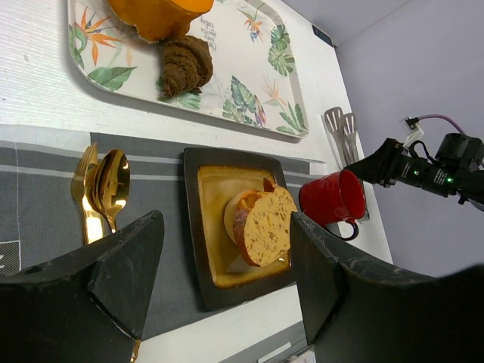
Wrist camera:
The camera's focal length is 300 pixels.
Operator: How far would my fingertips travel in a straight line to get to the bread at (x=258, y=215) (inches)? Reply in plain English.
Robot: Around 8.3 inches, I'd say.
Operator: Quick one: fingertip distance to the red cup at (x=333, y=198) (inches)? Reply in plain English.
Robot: 14.9 inches in a straight line.
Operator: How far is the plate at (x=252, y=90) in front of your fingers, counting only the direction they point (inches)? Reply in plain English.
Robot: 15.1 inches more.
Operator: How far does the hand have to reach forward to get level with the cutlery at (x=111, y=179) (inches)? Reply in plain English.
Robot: 4.1 inches.
